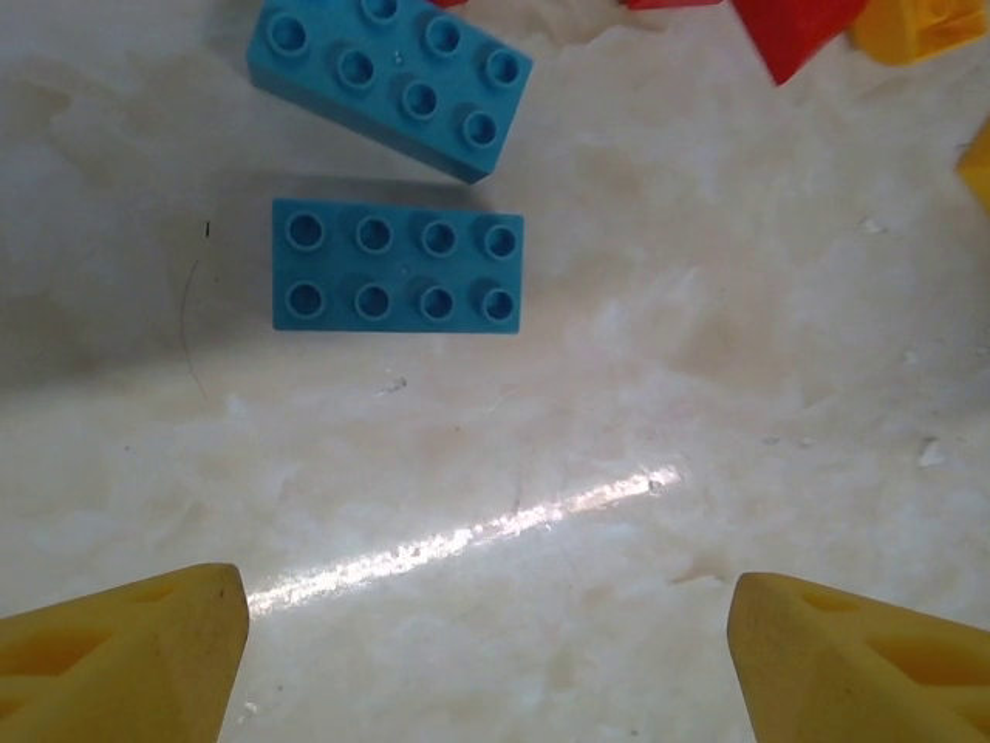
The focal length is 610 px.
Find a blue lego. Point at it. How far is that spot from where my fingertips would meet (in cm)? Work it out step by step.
Where the fingertips would meet: pixel (490, 599), depth ≈ 9.4 cm
Blue lego: pixel (356, 267), depth ≈ 15.0 cm
Forward = object depth - fingertip depth = 15.0 - 9.4 = 5.6 cm
Right of the fingertips ≈ -3.2 cm
Down from the fingertips ≈ -6.1 cm
Straight-line distance = √(forward² + right² + down²) = √(5.6² + (-3.2)² + (-6.1)²) = 8.9 cm
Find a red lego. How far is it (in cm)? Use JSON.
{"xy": [789, 30], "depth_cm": 18.0}
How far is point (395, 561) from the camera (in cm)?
18.4
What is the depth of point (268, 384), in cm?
16.6
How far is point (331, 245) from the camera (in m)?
0.148
